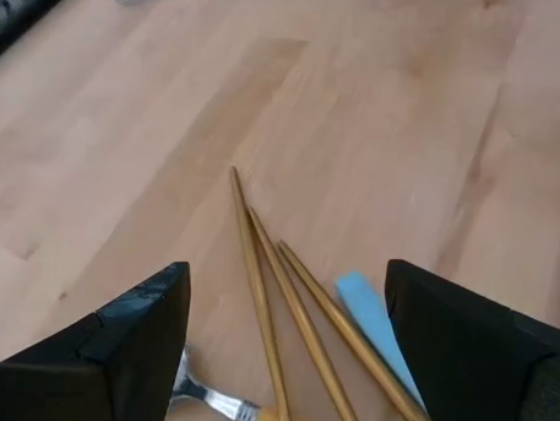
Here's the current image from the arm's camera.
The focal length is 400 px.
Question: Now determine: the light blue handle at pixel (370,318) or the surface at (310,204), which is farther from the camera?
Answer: The surface at (310,204)

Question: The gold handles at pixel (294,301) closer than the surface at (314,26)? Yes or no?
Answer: Yes

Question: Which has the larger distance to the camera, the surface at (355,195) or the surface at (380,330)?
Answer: The surface at (355,195)

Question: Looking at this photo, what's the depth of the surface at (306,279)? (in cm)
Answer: 20.5 centimeters

